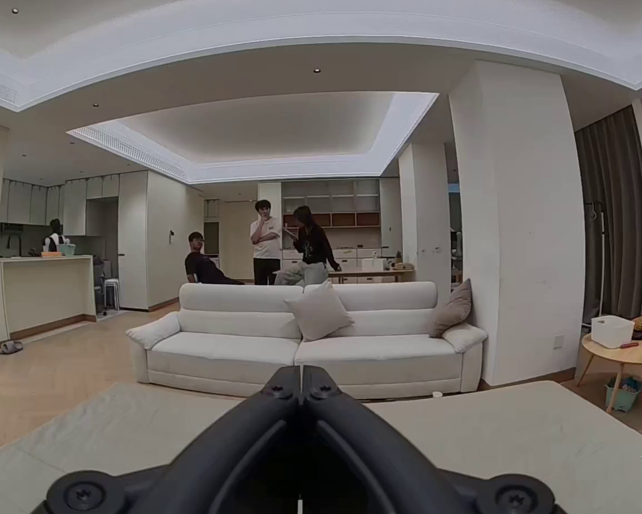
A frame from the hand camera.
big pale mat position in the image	490,446
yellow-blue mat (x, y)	can't see any yellow-blue mat
